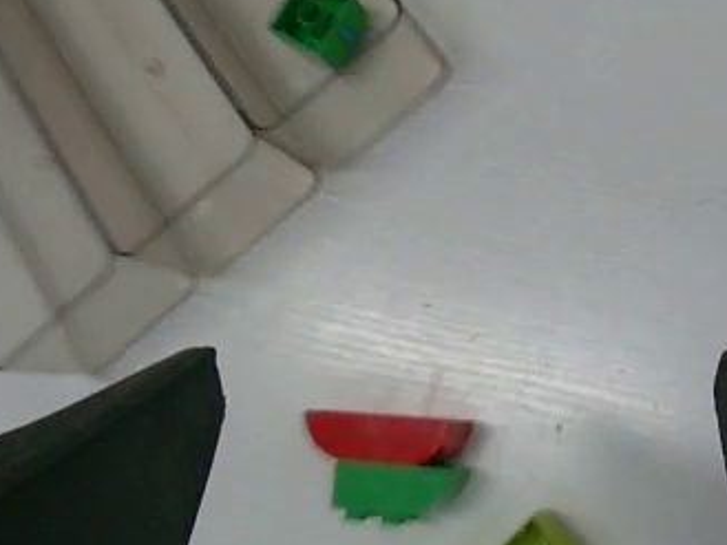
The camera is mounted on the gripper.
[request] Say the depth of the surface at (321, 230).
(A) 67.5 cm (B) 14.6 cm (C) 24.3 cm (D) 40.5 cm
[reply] D
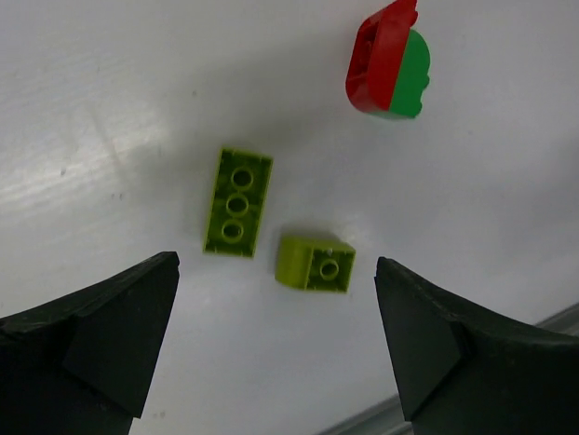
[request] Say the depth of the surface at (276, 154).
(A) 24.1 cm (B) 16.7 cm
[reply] A
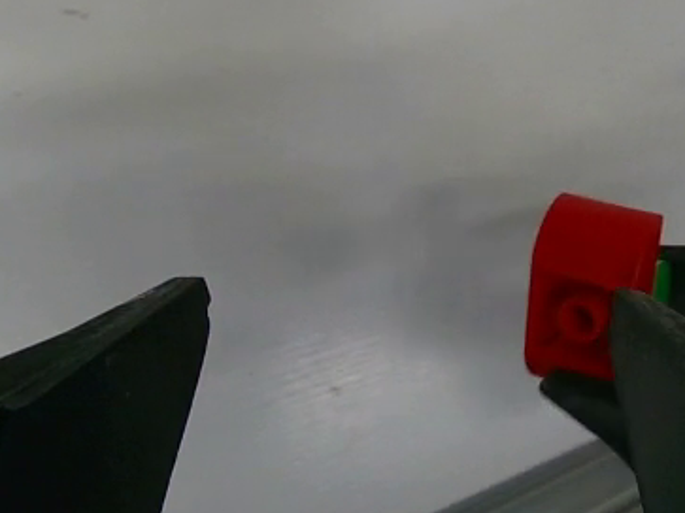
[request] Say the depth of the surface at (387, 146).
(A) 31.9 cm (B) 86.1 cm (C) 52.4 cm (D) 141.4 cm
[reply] A
